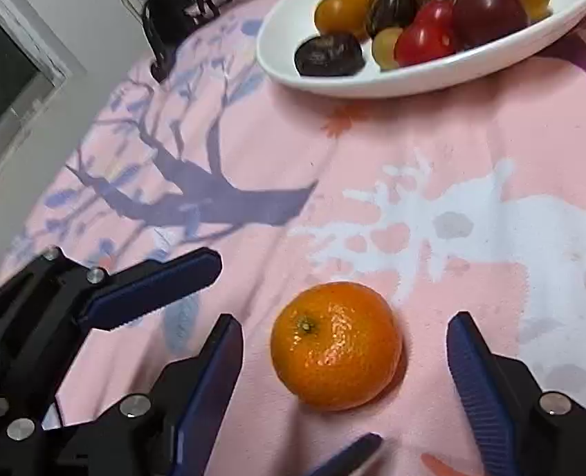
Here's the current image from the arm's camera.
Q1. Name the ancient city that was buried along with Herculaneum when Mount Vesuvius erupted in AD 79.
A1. The city of Pompeii was buried along with Herculaneum.

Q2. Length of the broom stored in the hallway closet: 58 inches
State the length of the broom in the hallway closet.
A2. 58 inches

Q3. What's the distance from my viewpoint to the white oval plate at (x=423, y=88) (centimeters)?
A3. 18.9

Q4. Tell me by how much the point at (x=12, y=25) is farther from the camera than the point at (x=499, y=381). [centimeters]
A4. 96.4

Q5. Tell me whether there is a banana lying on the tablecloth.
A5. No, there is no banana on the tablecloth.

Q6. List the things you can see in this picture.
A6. I can see a small orange citrus fruit, a white dish holding dark, red and yellowish fruits, a pink patterned cloth and the black parts of a gripper.

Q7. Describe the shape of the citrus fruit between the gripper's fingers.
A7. Round, slightly flattened

